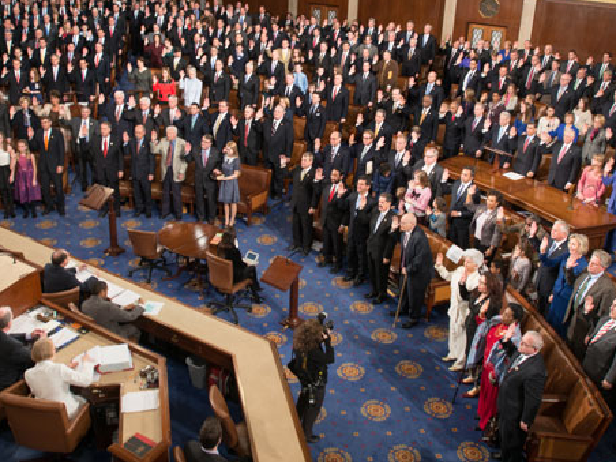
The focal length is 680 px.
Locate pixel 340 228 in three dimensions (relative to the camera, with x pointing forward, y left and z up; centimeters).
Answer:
(1016, -46, 4)

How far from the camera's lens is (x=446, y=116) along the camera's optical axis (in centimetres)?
1322

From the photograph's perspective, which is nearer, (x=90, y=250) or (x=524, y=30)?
(x=90, y=250)

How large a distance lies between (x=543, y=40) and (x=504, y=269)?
1248 cm

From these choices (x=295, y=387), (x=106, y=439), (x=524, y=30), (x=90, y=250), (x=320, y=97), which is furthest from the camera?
(x=524, y=30)

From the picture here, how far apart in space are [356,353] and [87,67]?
10.8m

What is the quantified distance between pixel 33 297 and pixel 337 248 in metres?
4.69

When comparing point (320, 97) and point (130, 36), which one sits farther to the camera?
point (130, 36)

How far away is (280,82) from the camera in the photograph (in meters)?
15.3

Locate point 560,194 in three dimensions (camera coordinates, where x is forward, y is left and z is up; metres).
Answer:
(10.84, -3.81, 0.55)

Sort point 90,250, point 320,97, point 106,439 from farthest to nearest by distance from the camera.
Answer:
point 320,97 → point 90,250 → point 106,439

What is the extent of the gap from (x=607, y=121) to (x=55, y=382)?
1140cm

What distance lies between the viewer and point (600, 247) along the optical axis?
10.1 meters

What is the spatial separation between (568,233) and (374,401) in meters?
3.31

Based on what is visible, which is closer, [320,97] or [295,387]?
[295,387]

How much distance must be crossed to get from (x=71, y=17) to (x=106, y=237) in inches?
463

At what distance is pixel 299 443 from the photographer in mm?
5414

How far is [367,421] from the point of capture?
23.7 feet

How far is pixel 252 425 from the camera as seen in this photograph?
5560 mm

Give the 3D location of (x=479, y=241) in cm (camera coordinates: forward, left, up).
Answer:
(960, -231, -16)

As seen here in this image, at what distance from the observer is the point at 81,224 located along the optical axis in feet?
37.6

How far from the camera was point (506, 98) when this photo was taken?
13.2 meters

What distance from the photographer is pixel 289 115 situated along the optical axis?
12768mm
